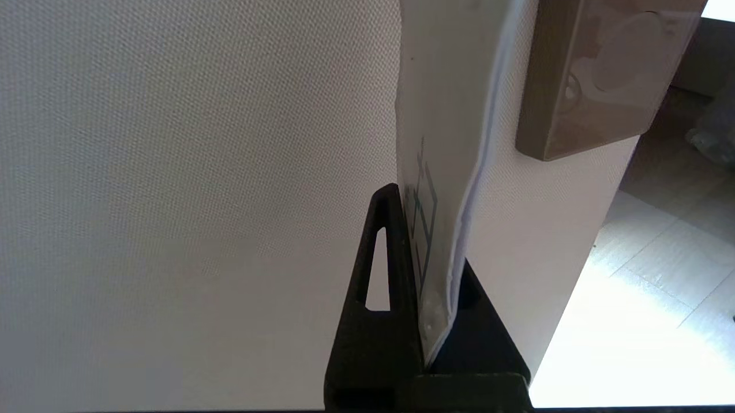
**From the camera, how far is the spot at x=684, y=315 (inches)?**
40.1 inches or so.

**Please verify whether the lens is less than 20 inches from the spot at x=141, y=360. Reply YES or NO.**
YES

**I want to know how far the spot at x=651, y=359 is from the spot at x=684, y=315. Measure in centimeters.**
Around 18.6 centimeters, point to point.

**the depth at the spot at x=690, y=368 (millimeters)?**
Looks like 918 millimeters.

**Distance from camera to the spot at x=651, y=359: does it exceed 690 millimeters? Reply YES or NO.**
YES

